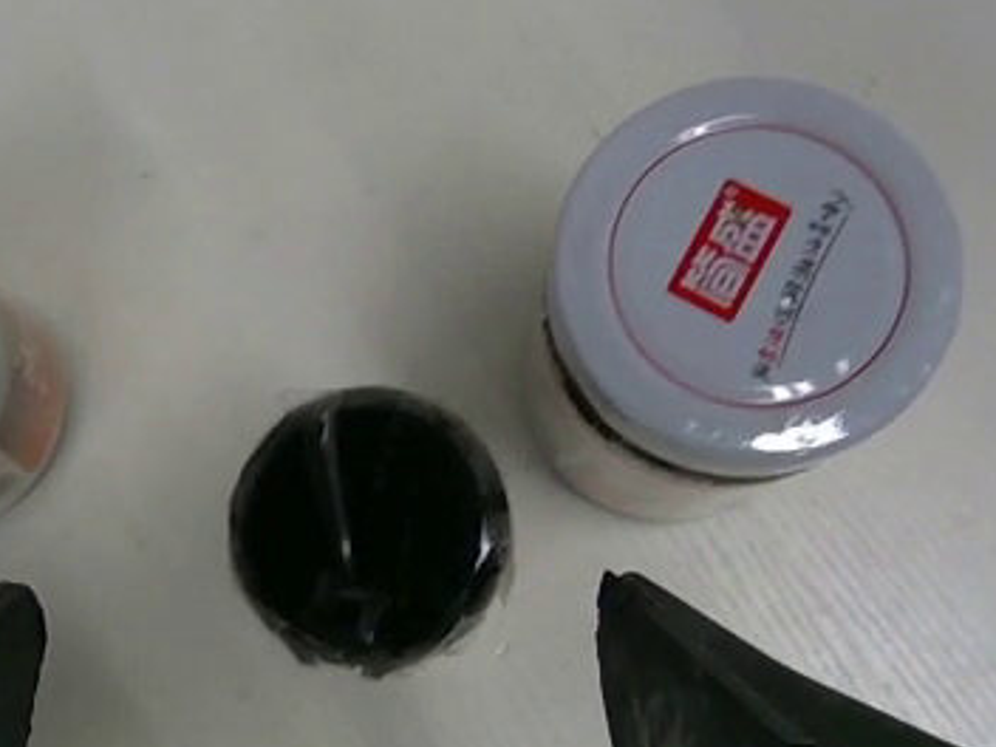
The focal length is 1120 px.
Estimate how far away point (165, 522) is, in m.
0.268
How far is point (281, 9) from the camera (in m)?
0.283
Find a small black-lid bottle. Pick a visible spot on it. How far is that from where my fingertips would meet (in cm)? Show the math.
Where the fingertips would meet: at (317, 603), depth ≈ 14.9 cm
Small black-lid bottle: at (369, 536), depth ≈ 15.7 cm
Forward = object depth − fingertip depth = 15.7 − 14.9 = 0.8 cm
Right of the fingertips ≈ 0.7 cm
Down from the fingertips ≈ -0.8 cm
Distance = √(forward² + right² + down²) = √(0.8² + 0.7² + (-0.8)²) = 1.3 cm
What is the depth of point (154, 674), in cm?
26.3
